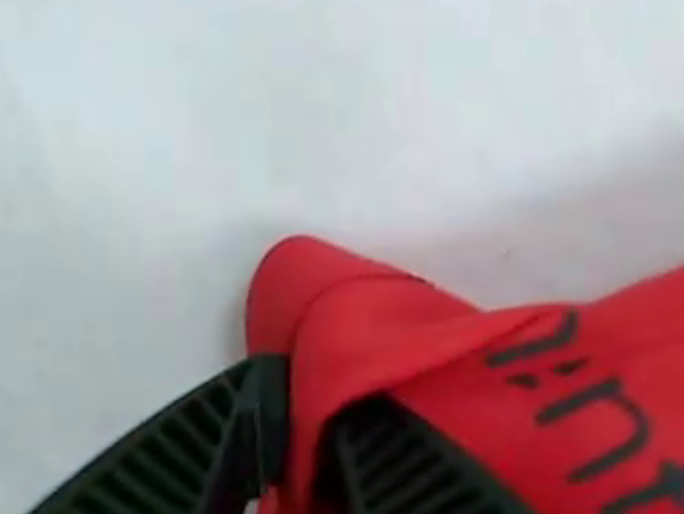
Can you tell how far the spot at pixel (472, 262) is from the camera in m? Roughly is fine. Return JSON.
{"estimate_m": 0.14}

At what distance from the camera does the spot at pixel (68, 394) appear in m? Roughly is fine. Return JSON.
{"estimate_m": 0.15}

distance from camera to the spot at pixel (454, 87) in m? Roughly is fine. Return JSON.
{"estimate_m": 0.13}

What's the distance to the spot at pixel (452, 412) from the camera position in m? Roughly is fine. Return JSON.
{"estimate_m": 0.13}

